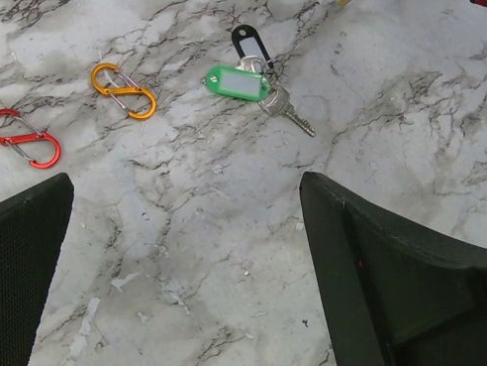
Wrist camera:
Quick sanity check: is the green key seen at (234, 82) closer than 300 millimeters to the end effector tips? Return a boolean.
True
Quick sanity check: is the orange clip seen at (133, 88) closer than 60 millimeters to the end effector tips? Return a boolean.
False
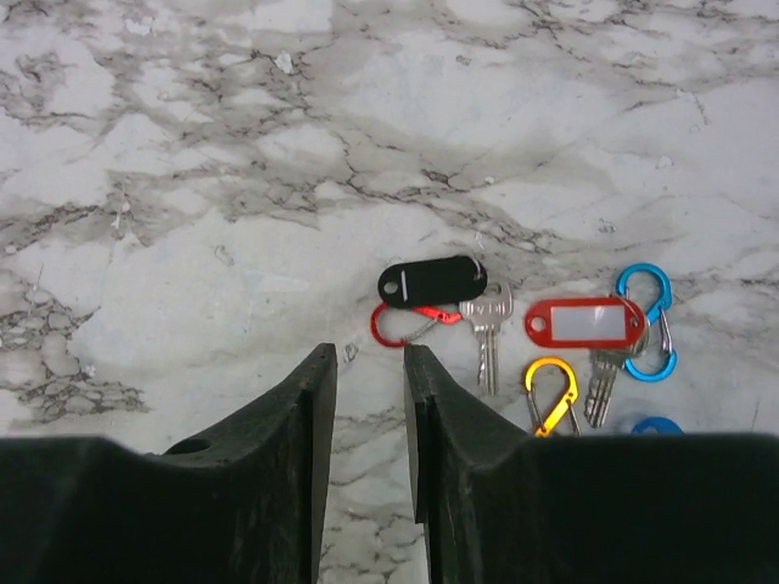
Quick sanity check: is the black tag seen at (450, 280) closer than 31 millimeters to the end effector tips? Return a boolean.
False
